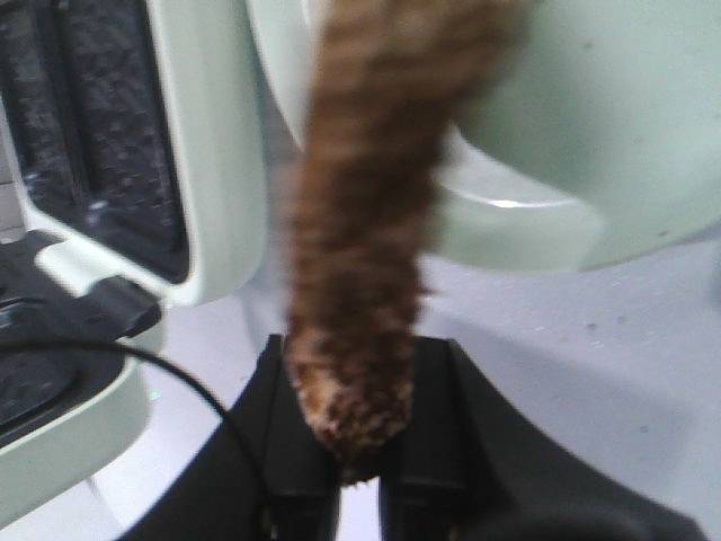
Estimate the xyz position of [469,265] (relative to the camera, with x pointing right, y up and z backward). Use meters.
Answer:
(0.031, -0.006, -0.160)

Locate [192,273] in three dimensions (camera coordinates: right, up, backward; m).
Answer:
(-0.065, -0.011, -0.212)

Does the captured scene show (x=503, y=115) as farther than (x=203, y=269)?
No

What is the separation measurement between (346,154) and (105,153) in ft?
0.72

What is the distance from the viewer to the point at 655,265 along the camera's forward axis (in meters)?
0.14

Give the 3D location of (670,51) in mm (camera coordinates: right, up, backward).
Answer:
(69, 43, -125)

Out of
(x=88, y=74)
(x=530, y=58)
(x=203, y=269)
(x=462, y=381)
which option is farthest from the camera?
(x=88, y=74)

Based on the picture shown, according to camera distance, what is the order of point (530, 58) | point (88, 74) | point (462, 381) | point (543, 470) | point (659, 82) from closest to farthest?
1. point (543, 470)
2. point (462, 381)
3. point (659, 82)
4. point (530, 58)
5. point (88, 74)

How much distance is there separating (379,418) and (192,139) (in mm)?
143

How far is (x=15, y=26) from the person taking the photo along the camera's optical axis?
0.31m

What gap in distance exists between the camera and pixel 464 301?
0.19m

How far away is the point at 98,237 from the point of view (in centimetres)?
28.4

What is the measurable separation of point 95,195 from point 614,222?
240mm

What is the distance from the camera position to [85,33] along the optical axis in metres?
0.23

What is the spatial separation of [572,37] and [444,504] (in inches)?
4.55

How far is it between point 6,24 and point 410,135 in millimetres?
350

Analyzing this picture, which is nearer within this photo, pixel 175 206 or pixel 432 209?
pixel 432 209

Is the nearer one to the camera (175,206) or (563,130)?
(563,130)

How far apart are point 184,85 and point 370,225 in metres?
0.14

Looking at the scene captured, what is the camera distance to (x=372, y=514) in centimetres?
26.5

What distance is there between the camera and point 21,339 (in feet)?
0.79

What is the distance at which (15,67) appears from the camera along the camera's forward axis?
333 millimetres

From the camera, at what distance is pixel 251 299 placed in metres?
0.30
